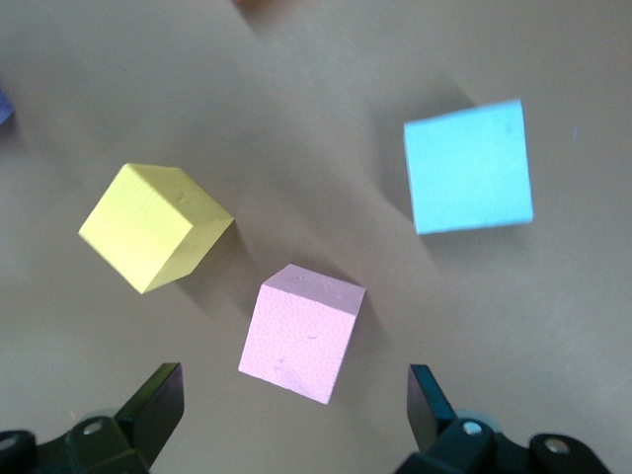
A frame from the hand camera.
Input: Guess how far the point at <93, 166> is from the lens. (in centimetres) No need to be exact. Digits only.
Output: 31
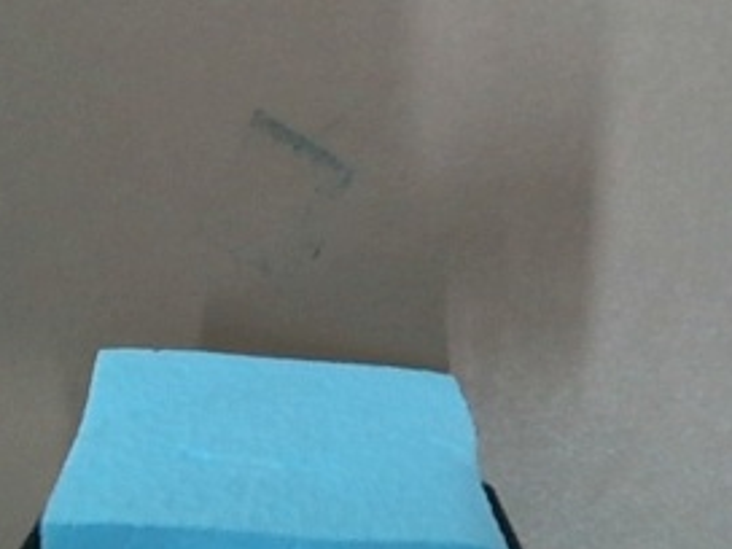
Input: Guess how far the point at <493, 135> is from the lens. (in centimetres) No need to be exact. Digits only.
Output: 17
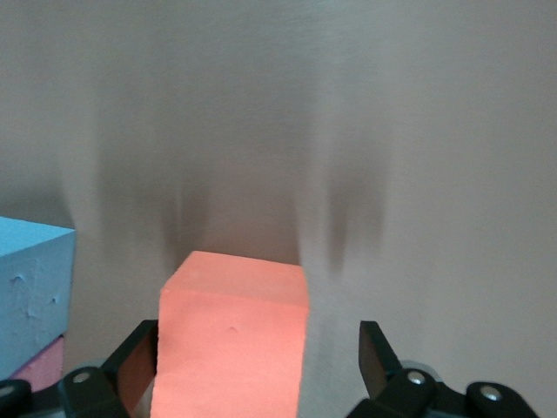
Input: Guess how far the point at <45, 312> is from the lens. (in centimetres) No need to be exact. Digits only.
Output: 17
